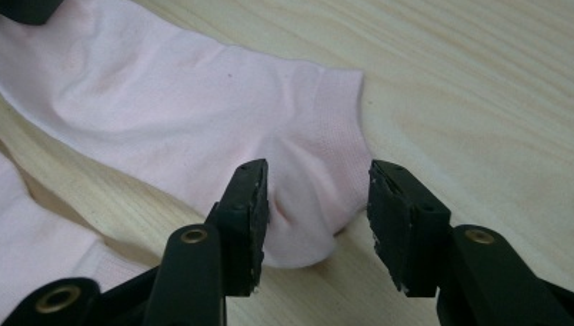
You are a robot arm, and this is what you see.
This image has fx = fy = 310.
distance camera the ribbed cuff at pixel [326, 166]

Looking through the camera, the ribbed cuff at pixel [326, 166] is about 120 millimeters away.

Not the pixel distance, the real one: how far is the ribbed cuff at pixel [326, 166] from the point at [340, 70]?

The ribbed cuff at pixel [326, 166] and the point at [340, 70] are 54 millimeters apart.

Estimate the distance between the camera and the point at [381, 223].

From where the picture was taken, the point at [381, 223] is about 88 millimeters away.

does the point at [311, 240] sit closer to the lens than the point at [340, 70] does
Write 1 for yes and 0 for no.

1

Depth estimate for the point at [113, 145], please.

The point at [113, 145] sits 122 millimeters from the camera.

